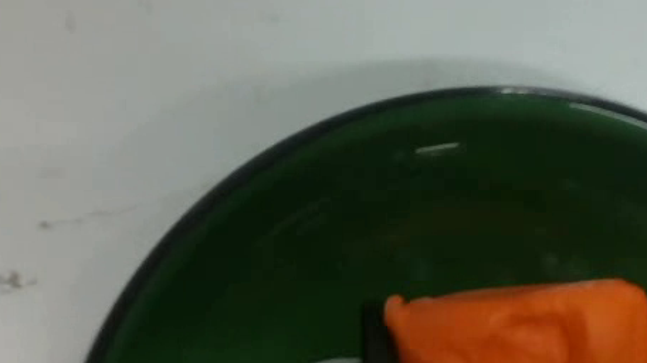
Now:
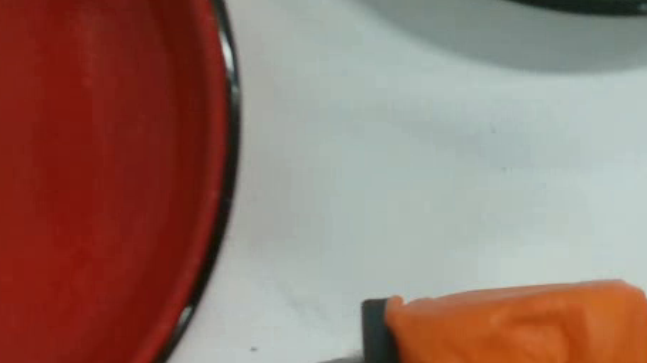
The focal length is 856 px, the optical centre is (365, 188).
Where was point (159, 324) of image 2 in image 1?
out of view
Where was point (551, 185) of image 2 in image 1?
out of view
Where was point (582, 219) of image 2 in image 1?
out of view
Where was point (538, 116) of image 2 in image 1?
out of view
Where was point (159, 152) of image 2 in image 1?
out of view
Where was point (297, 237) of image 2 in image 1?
out of view
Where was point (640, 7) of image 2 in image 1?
out of view
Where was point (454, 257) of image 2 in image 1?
out of view
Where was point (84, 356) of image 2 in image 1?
out of view
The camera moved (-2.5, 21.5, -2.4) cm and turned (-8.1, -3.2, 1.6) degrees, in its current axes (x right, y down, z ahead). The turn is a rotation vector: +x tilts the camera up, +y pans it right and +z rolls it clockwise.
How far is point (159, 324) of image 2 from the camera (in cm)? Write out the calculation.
In image 1: out of view, so can't triangulate
Estimated depth ≈ 24.4 cm
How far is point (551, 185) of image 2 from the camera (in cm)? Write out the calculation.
In image 1: out of view, so can't triangulate
Estimated depth ≈ 27.2 cm
